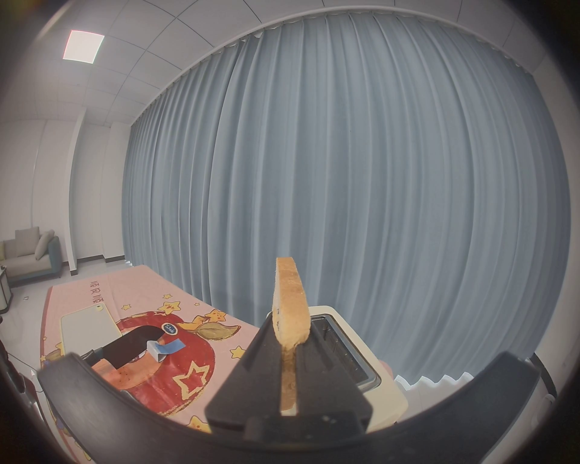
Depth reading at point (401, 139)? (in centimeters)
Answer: around 60.7 cm
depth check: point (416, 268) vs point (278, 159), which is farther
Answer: point (278, 159)
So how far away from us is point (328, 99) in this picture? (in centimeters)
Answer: around 69.1 cm
